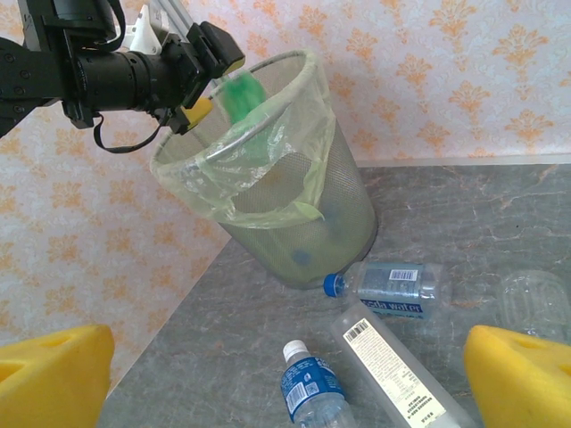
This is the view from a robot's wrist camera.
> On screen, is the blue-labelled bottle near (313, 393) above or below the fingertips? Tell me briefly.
In the photo, the blue-labelled bottle near (313, 393) is below the fingertips.
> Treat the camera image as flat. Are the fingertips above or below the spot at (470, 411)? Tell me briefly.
In the camera image, the fingertips are above the spot at (470, 411).
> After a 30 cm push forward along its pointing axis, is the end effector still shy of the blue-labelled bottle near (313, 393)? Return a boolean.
False
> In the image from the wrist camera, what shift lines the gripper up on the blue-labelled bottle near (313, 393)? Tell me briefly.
Approximately 2.5 cm to the right and 26.0 cm down.
